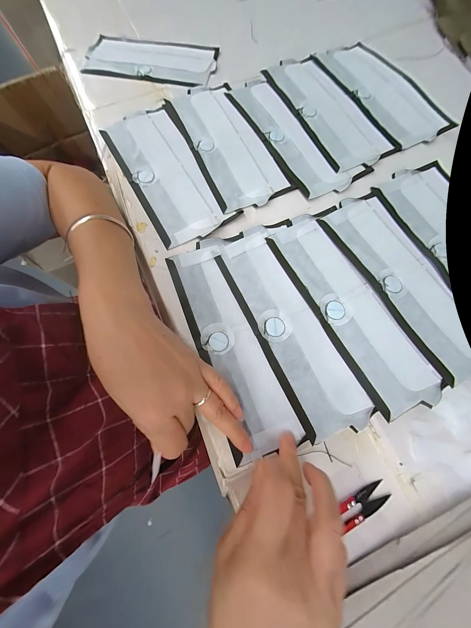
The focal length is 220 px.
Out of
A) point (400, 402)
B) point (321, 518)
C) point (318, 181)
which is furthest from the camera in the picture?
point (318, 181)

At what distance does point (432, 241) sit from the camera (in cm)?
26.4

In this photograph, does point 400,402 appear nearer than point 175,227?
Yes

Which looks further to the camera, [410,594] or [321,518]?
[410,594]

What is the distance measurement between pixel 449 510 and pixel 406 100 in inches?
20.46

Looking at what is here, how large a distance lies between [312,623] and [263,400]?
0.13m

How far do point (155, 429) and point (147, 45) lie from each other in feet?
2.09

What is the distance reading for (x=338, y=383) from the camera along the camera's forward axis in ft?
0.73

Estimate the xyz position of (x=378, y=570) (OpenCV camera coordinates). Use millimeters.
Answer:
(128, 230, 197)

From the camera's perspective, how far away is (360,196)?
0.953 ft

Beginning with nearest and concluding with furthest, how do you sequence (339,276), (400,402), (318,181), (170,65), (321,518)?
1. (321,518)
2. (400,402)
3. (339,276)
4. (318,181)
5. (170,65)

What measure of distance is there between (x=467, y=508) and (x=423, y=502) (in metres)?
0.04

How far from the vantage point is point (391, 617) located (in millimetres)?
183

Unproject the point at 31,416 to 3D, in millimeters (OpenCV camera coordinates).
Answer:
(-162, 81, 172)

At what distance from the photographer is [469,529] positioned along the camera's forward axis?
202 mm

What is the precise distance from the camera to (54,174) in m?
0.24

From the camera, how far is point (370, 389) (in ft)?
0.72

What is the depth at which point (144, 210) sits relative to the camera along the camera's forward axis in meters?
0.28

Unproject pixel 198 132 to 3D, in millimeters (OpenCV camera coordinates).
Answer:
(-54, -263, 315)

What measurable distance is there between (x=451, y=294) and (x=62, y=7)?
925mm

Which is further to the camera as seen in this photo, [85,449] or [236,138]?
[236,138]

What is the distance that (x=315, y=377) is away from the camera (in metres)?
0.23

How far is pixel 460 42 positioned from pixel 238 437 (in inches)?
28.47
